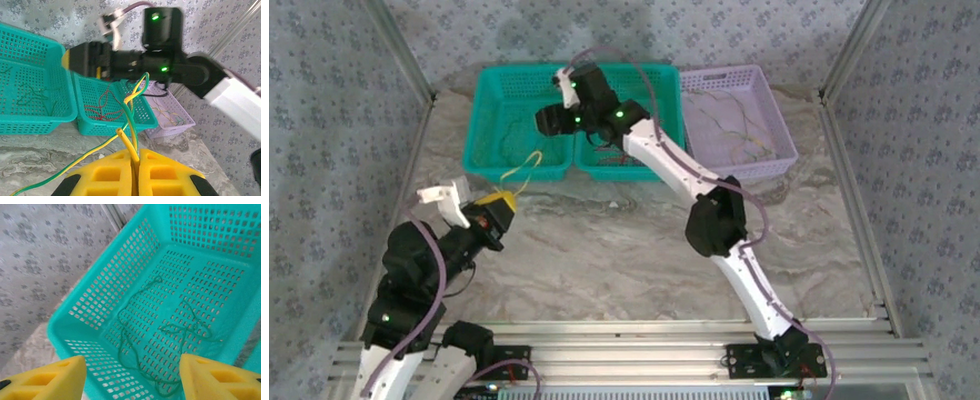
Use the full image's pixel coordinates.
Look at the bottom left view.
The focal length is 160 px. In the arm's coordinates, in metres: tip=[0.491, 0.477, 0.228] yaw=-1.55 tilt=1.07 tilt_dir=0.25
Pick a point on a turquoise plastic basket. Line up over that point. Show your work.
Turquoise plastic basket: at (122, 257)
Going straight down, the gripper lands at: (181, 388)
Gap right in the image ~ -0.064 m
Gap up in the image ~ 0.237 m
Image right, in the arm's axes = (cos(yaw), sin(yaw)) = (cos(-1.55), sin(-1.55)) = (0.021, -1.000)
Image up, in the arm's axes = (-sin(yaw), cos(yaw)) = (1.000, 0.021)
Move = gap right * image right + gap up * image up = -0.064 * (0.021, -1.000) + 0.237 * (1.000, 0.021) = (0.236, 0.069) m
Target = tip + move = (0.491, 0.477) + (0.236, 0.069) = (0.727, 0.546) m
Distance to move = sqrt(0.236**2 + 0.069**2) = 0.246 m
Lined up to begin with (within 0.02 m)? 0.246 >= 0.02, so no
